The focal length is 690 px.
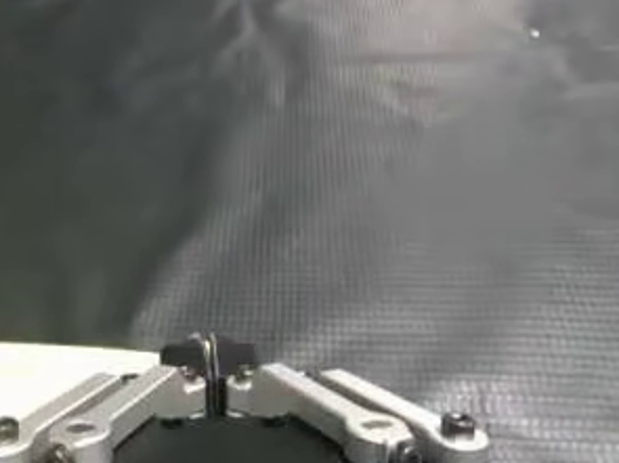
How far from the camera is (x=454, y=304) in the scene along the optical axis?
247 millimetres

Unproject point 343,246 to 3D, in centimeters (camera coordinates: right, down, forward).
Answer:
(1.1, 0.5, 26.6)

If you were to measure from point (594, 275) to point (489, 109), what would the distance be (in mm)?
94

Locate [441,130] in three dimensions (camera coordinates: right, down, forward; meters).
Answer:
(0.055, -0.043, 0.310)

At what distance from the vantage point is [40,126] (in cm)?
32.6

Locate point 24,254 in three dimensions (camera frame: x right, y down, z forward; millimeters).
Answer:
(-116, 10, 267)

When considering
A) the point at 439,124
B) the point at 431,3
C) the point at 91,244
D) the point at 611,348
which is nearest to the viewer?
the point at 611,348

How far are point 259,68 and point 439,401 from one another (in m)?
0.20

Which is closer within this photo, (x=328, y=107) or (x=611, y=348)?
(x=611, y=348)

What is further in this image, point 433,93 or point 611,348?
point 433,93

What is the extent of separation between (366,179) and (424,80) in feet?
0.24

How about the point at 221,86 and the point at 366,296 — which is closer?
the point at 366,296

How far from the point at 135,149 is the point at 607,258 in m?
0.19

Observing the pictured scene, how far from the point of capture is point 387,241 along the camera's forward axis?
0.27 m

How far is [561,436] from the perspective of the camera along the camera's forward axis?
0.705 feet

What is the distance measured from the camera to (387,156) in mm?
300

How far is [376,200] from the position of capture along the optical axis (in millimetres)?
283

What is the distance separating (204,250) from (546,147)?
0.14m

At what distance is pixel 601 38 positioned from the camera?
35.2cm

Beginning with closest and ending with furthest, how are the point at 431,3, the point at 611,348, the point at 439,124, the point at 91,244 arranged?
1. the point at 611,348
2. the point at 91,244
3. the point at 439,124
4. the point at 431,3

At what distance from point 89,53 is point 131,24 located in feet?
0.12

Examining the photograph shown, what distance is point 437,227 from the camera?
0.892ft

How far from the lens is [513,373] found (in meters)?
0.23
